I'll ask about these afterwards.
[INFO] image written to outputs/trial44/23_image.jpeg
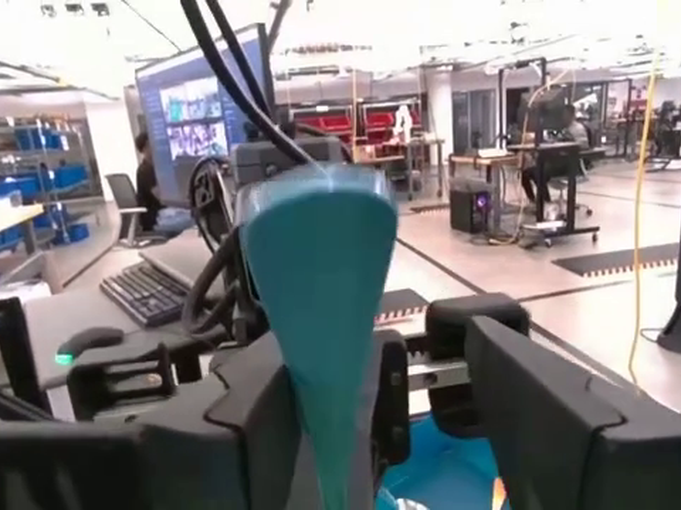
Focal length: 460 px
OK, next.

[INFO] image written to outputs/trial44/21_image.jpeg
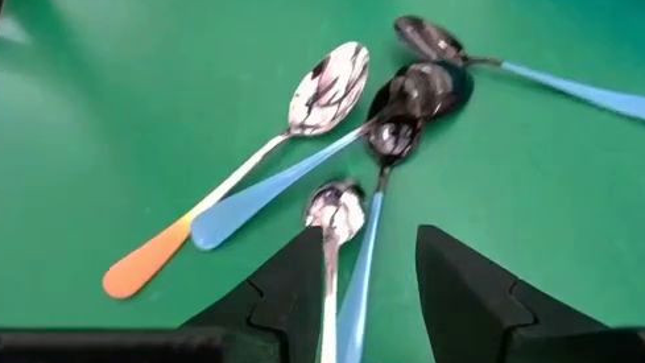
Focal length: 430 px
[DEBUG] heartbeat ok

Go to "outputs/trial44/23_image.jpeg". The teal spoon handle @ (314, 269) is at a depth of 0.08 metres.
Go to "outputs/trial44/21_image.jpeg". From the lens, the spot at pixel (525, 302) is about 0.07 metres away.
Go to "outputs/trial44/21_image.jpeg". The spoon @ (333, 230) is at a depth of 0.22 metres.
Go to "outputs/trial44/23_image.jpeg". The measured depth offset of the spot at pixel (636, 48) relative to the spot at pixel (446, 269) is 1.67 metres.
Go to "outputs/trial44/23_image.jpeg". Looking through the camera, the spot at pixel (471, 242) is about 4.81 metres away.
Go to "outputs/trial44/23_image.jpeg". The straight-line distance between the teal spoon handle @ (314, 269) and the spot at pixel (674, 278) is 4.11 metres.
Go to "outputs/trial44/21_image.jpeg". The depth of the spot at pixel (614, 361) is 0.04 metres.
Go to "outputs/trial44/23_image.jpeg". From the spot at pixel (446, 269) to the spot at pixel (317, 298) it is 4.07 metres.
